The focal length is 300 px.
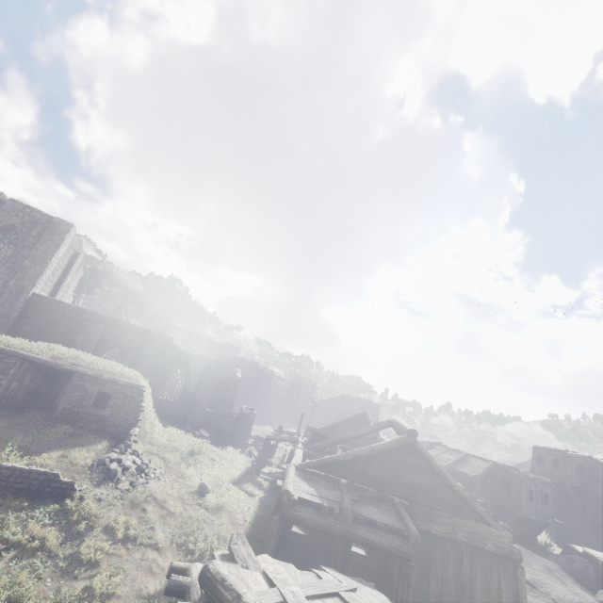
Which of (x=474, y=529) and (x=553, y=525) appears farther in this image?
(x=553, y=525)

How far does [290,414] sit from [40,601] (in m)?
63.7

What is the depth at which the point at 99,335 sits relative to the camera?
23828mm

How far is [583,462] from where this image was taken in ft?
98.1

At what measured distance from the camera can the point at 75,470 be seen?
1266 cm

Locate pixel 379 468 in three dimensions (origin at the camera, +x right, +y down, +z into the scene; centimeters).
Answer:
(328, 706, 1273)

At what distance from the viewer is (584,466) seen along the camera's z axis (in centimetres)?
2970

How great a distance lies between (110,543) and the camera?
9898 mm

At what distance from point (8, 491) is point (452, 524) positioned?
1644 cm

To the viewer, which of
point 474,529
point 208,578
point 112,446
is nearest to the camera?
point 208,578

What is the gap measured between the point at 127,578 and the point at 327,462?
24.6 ft

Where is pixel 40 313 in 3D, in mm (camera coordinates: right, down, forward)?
(-19482, 881, 22547)

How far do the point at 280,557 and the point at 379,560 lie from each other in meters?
3.80

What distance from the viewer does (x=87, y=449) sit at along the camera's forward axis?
14305 mm

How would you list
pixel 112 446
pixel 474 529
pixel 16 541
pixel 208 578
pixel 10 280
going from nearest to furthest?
pixel 208 578
pixel 16 541
pixel 474 529
pixel 112 446
pixel 10 280

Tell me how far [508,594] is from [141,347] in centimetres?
2634

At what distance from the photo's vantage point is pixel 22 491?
1066cm

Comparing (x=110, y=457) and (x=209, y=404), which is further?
(x=209, y=404)

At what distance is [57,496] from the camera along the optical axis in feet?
36.3

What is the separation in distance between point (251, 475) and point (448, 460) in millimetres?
19552

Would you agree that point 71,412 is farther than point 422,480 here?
Yes

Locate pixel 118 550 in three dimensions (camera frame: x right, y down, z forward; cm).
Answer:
(-604, 822, 995)

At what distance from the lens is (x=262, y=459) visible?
69.8 feet
